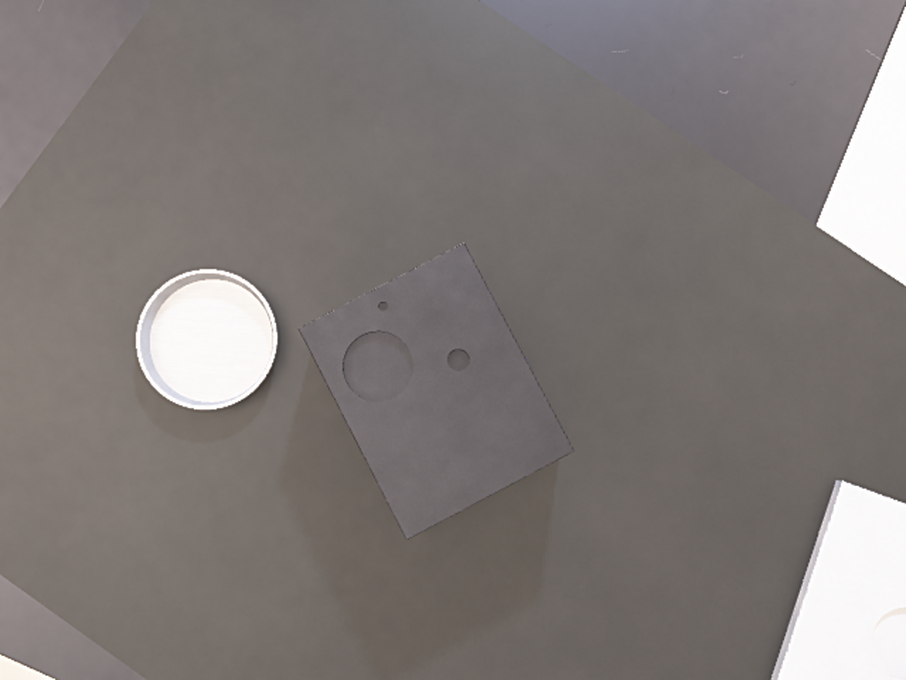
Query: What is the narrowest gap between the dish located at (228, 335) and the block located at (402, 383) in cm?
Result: 1.8 centimetres
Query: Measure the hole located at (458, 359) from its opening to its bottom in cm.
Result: 0.7 centimetres
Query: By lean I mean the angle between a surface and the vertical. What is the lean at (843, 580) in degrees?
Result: 90 degrees
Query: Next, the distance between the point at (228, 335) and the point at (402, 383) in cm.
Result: 11.3 centimetres
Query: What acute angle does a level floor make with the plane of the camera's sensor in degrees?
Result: 5 degrees
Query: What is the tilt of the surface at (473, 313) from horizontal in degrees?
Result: 0 degrees
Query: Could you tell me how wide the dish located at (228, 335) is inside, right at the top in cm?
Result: 7.2 centimetres
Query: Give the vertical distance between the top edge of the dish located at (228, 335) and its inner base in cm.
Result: 1.0 centimetres
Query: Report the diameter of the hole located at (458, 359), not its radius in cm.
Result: 1.1 centimetres
